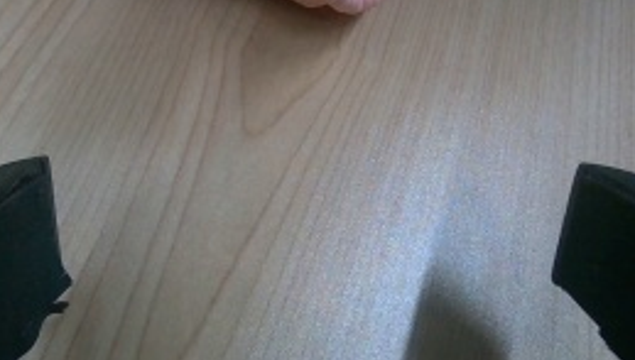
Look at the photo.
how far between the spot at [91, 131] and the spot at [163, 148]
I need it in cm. Around 1.6 centimetres
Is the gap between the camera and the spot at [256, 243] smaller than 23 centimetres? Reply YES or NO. YES
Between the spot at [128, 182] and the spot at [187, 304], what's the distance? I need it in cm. Around 2.9 centimetres
